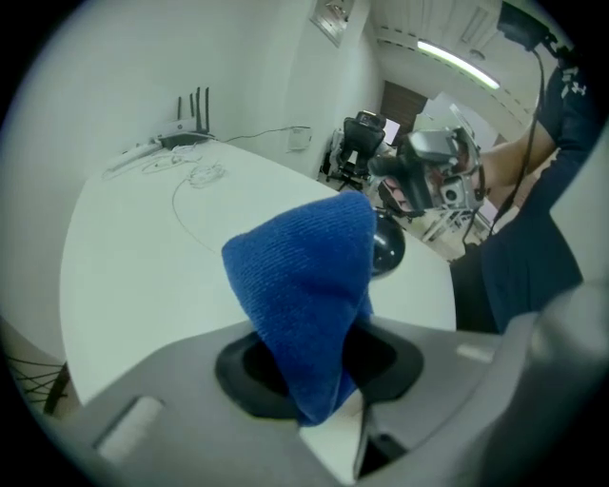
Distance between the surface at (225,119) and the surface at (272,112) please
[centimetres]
30.6 cm
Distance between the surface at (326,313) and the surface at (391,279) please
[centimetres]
18.1 cm
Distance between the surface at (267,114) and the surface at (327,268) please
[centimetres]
114.0 cm
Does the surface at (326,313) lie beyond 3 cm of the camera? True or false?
true
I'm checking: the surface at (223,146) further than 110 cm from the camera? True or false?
false
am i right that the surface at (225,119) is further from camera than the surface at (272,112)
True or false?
false
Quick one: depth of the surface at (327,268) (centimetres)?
6.8 cm
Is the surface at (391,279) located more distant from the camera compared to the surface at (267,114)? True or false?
false
